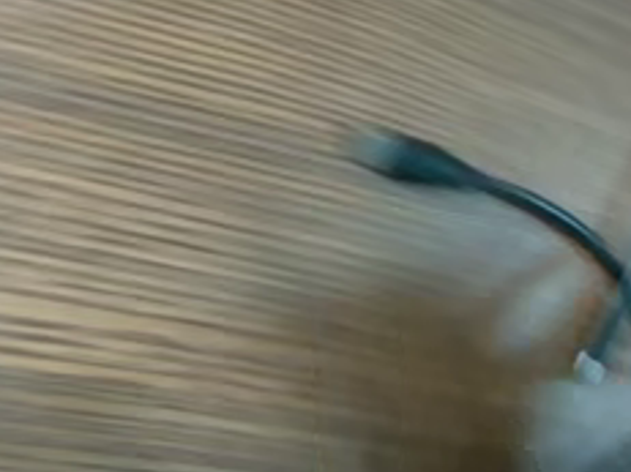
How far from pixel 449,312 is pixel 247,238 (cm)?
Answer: approximately 5.4 cm
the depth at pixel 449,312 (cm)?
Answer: approximately 21.4 cm
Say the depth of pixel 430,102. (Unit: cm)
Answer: approximately 20.9 cm
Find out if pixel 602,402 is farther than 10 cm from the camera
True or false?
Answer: true
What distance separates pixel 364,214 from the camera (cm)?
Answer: approximately 20.4 cm
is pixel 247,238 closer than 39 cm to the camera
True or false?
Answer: true
